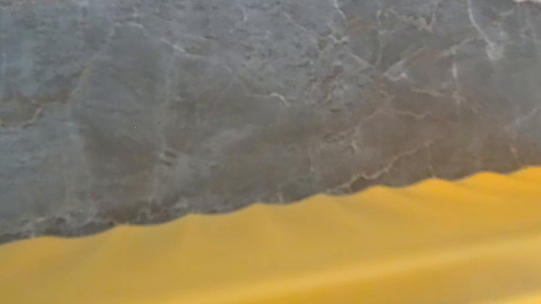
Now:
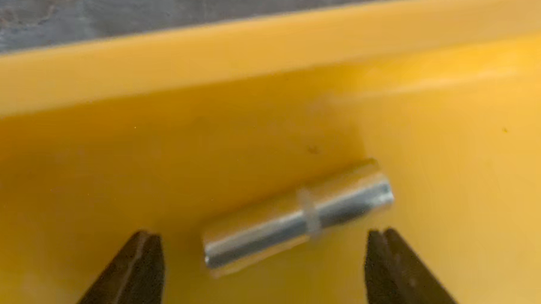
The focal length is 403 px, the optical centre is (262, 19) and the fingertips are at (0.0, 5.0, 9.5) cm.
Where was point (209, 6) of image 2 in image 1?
[202, 115]
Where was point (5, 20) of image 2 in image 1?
out of view
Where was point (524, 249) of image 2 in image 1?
out of view
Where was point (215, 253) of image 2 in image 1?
out of view
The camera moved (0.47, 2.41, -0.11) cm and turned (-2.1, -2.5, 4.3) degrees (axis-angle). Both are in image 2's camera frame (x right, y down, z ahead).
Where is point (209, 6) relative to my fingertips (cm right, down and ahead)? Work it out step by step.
Same point in image 1: (202, 115)
Lens distortion: small
Without the rotation = (202, 115) rotated by (2.1, 2.5, -4.3) degrees = (227, 103)
Disparity in y = 103 - 6 = 97 px
Pixels from centre = 103 - 19 = 84 px
Depth = (focal length · move down - pixels from centre · move ahead) / disparity = (403 · 2.41 - 84 · (-0.11)) / 97 = (971.23 - (-9.24)) / 97 = 980.47 / 97 = 10.1 cm
Right of the camera = (x - centre x) · depth / focal length = (209 - 262) · 10.1 / 403 = -1.3 cm
Down from the camera = (y - centre y) · depth / focal length = (6 - 19) · 10.1 / 403 = -0.3 cm
Offset = (right, down, depth) - fingertips = (-1.3, -0.3, 10.1) - (0.0, 5.0, 9.5) = (-1.3, -5.3, 0.6) cm
Would the fingertips close on that exact spot? no
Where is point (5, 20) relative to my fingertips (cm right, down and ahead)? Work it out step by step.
Same point in image 1: out of view, so can't triangulate
Depth by eye ≈ 10.1 cm
Right of the camera = (x - centre x) · depth / focal length = (5 - 262) · 10.1 / 403 = -6.4 cm
Down from the camera = (y - centre y) · depth / focal length = (20 - 19) · 10.1 / 403 = 0.0 cm
Offset = (right, down, depth) - fingertips = (-6.4, 0.0, 10.1) - (0.0, 5.0, 9.5) = (-6.4, -5.0, 0.6) cm
Would the fingertips close on that exact spot? no
